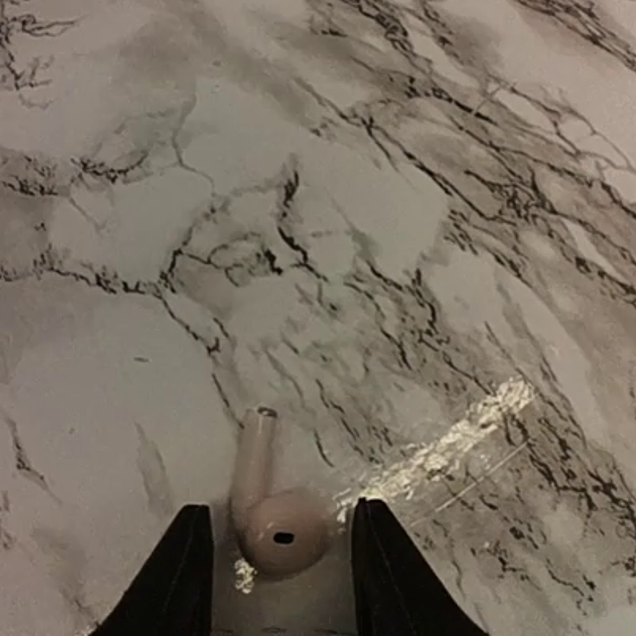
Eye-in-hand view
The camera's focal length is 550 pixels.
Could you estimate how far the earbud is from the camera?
roughly 92 millimetres
